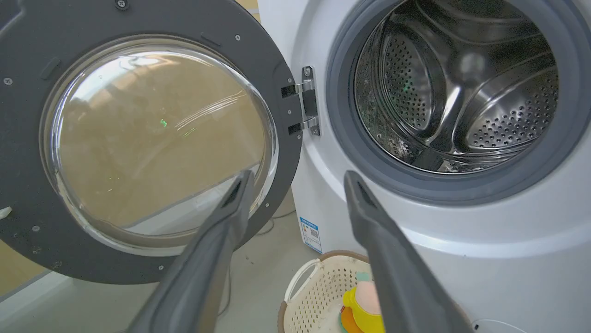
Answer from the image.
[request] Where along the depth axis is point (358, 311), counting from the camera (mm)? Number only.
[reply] 432
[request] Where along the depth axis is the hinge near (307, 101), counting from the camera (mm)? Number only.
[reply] 446
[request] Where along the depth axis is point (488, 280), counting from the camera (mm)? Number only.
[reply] 338
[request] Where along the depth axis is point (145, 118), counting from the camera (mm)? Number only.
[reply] 322
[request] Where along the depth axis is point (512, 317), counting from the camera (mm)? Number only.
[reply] 333
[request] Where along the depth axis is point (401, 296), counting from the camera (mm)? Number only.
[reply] 61
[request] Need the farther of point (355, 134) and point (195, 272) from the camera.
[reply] point (355, 134)
